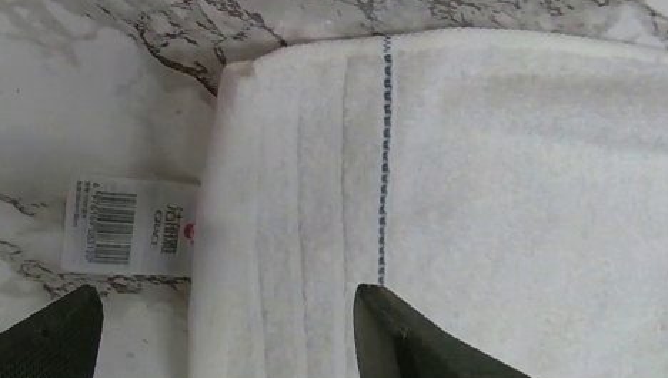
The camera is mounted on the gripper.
range to the point at <247, 84>: 17.9cm
depth at the point at <390, 358>: 11.3cm
depth at the point at <360, 90>: 19.3cm
the point at <358, 56> depth from viewpoint: 18.9cm
depth order the point at <246, 39> vs the point at <575, 197> - farther: The point at <575, 197>
distance from camera to the point at <370, 157>: 20.0cm
measured distance the point at <575, 197> to the point at <358, 56>: 10.3cm
the point at <390, 358>–the point at <360, 90> distance: 10.0cm
